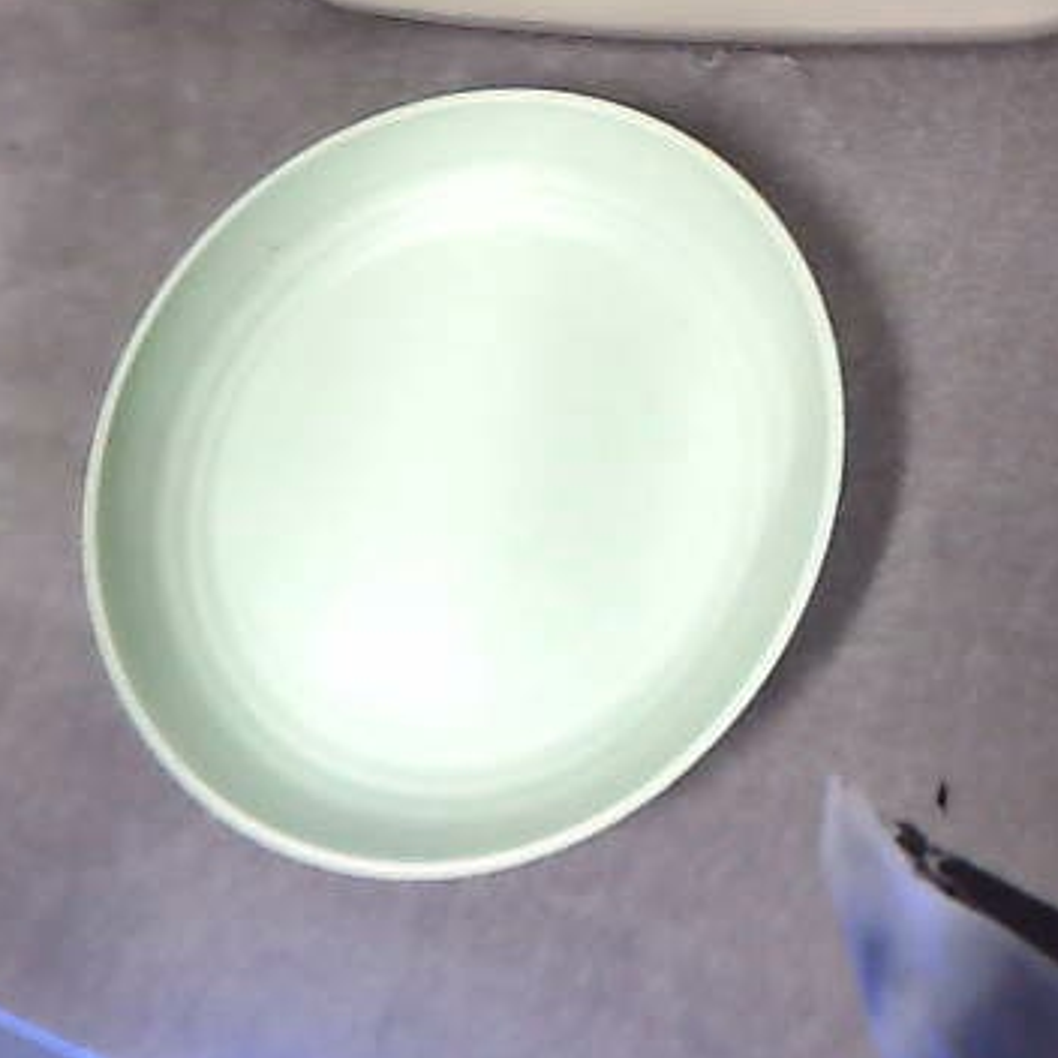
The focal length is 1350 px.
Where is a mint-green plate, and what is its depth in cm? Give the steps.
Location: (461, 491)
Opposite edges: (172, 773), (753, 193)
Apparent size = sqrt((753 - 172)^2 + (773 - 193)^2) = 821 px
Actual size ≈ 19.5 cm
Distance = focal length * actual size / apparent size = 1350 * 19.5 / 821 = 32.1 cm
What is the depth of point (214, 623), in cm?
36.4
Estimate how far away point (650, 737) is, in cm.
30.5
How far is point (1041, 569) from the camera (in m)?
0.29
